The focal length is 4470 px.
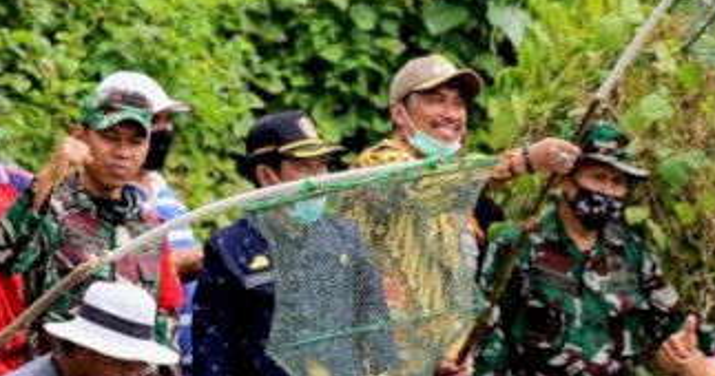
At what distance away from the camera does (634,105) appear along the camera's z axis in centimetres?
1819

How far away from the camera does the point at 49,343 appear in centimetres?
1421

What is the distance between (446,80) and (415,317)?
317 cm

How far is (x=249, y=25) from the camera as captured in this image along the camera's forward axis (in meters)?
23.2

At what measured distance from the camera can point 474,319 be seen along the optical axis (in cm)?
1383

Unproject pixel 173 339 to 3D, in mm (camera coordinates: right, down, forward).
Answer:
(-618, 510, 15035)

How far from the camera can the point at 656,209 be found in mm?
18172

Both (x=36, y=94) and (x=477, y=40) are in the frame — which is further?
(x=477, y=40)

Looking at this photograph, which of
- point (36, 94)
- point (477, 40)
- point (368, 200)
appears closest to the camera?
point (368, 200)

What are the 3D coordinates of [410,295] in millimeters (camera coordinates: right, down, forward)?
(159, 320, 13348)

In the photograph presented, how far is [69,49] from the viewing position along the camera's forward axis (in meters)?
20.8

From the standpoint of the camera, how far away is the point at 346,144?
23306 millimetres

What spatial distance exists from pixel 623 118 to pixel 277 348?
4.86m

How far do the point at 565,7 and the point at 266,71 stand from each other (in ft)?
15.8

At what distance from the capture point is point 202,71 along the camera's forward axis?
21322 mm

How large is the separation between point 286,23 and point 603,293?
7255 mm

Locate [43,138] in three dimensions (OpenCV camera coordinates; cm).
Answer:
(-139, -22, 1972)

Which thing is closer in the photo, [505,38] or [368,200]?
[368,200]

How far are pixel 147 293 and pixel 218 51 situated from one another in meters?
8.74

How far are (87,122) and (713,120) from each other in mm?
4547

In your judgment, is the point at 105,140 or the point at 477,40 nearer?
the point at 105,140

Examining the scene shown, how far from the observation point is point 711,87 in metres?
18.2

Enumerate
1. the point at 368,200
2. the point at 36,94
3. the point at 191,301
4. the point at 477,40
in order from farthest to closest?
the point at 477,40 > the point at 36,94 > the point at 191,301 > the point at 368,200
